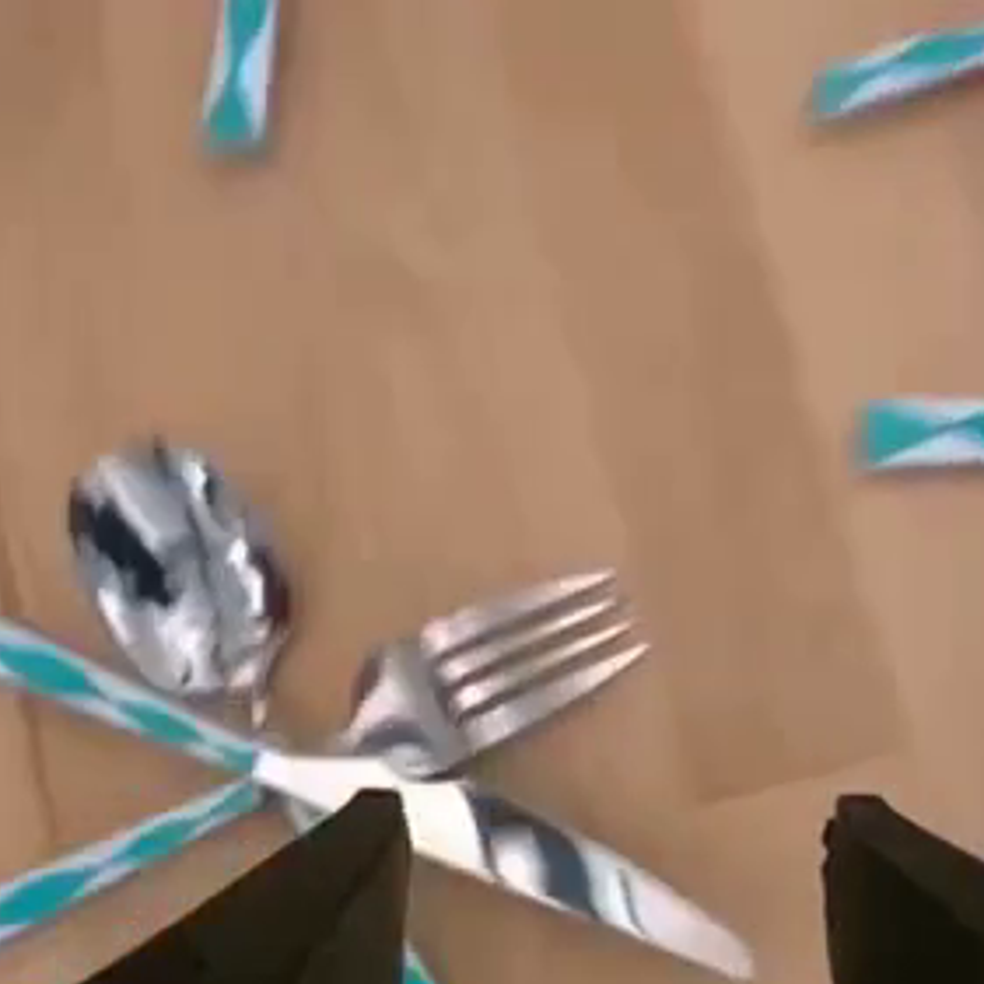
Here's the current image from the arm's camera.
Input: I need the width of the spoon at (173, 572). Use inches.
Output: 1.6 in
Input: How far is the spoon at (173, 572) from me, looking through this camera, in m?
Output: 0.245 m
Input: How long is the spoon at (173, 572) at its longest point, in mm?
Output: 66 mm
